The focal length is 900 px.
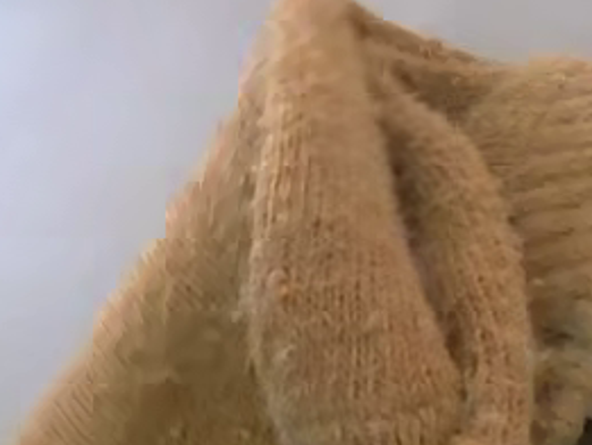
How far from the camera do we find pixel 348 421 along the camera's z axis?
0.067m

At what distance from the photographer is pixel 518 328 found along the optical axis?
0.074 meters

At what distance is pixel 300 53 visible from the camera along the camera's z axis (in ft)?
0.305

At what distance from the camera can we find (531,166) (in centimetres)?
9.0

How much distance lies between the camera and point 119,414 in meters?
0.110

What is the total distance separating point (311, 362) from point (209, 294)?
36 millimetres

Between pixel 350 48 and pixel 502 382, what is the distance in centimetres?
4.3

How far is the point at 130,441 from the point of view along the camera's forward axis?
0.357 feet

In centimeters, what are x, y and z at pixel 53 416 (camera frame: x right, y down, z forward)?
(-3.1, 2.5, 11.5)

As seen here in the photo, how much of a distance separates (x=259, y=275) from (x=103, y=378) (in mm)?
44

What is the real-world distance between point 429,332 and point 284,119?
2.6 cm

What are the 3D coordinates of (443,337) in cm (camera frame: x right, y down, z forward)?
(1.2, 1.0, 7.3)

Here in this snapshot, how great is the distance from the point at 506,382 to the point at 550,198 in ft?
0.081

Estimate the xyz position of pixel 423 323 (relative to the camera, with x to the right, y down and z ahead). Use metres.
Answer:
(0.010, 0.008, 0.072)

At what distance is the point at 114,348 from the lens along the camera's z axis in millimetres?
112

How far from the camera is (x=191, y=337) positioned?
0.106 meters

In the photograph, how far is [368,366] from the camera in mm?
68
